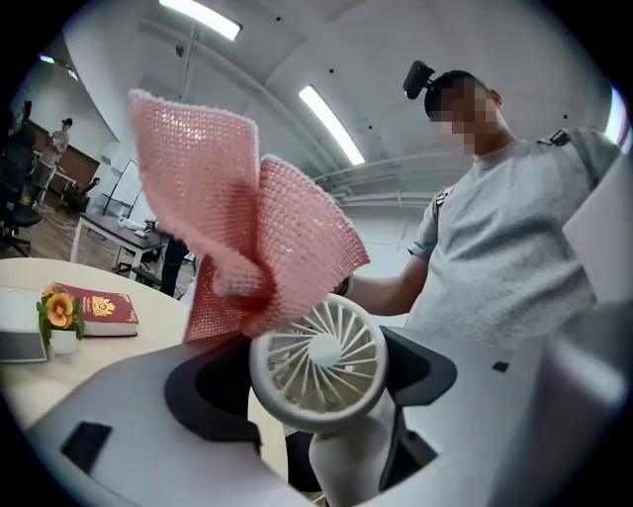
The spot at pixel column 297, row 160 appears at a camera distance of 324 centimeters.
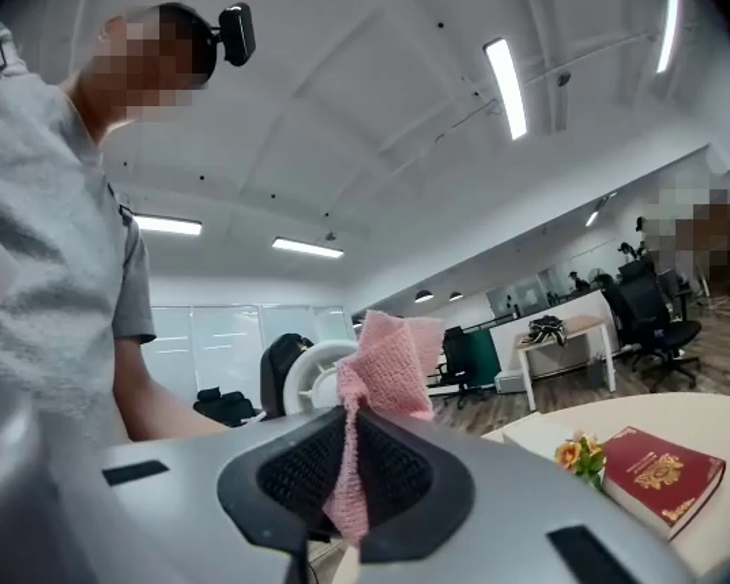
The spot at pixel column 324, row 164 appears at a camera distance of 277 centimeters.
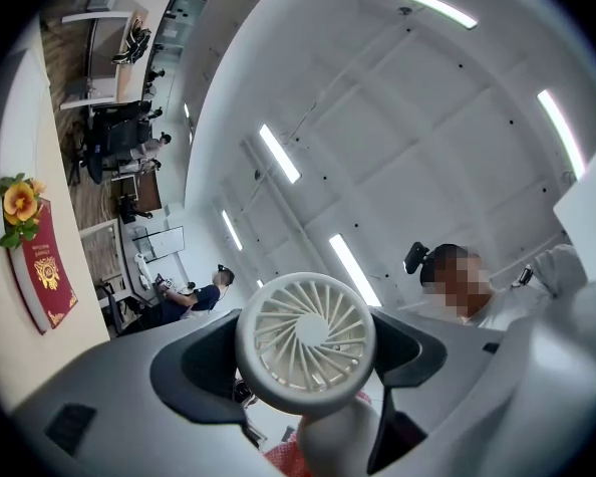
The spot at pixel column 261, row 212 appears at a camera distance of 395 centimeters.
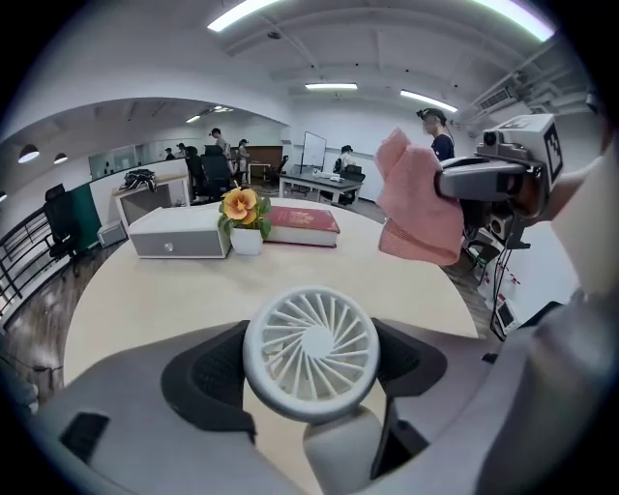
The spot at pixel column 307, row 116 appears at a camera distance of 378 centimeters.
